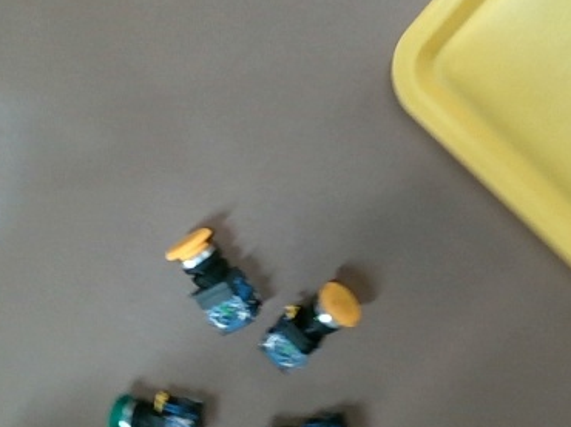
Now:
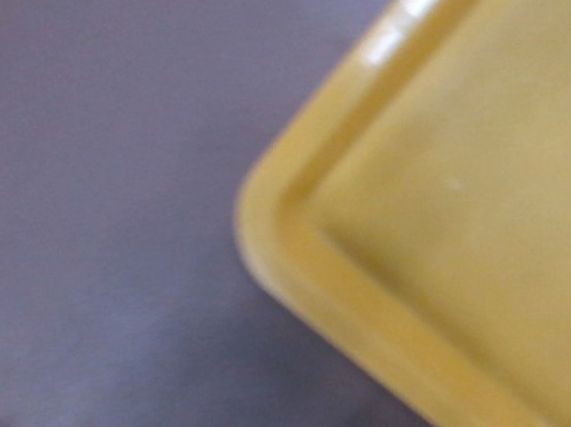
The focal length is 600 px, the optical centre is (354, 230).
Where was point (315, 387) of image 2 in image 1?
[431, 188]
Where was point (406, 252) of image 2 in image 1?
[498, 95]
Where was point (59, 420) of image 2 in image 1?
[264, 205]
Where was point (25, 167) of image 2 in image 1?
[255, 35]
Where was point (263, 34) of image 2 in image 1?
out of view
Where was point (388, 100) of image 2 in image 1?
out of view
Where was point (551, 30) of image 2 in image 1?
out of view
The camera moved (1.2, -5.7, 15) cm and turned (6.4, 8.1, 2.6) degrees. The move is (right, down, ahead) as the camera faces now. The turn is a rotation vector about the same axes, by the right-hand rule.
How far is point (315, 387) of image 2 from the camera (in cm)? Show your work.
In image 1: (431, 188)
Lens distortion: small
Corrected for the turn = (431, 188) rotated by (-6.4, -8.1, -2.6) degrees = (345, 254)
Disparity in y = 254 - 387 = -133 px
Pixels from centre = 254 - 230 = 24 px
Depth = (focal length × move down - pixels from centre × move ahead) / disparity = (600 × (-5.7) - 24 × 15) / (-133) = (-3420 - 360) / (-133) = -3780 / (-133) = 28.4 cm
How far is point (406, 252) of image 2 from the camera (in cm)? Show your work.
In image 1: (498, 95)
Lens distortion: small
Corrected for the turn = (498, 95) rotated by (-6.4, -8.1, -2.6) degrees = (404, 162)
Disparity in y = 162 - 252 = -90 px
Pixels from centre = 162 - 230 = -68 px
Depth = (focal length × move down - pixels from centre × move ahead) / disparity = (600 × (-5.7) - (-68) × 15) / (-90) = (-3420 - (-1020)) / (-90) = -2400 / (-90) = 26.7 cm
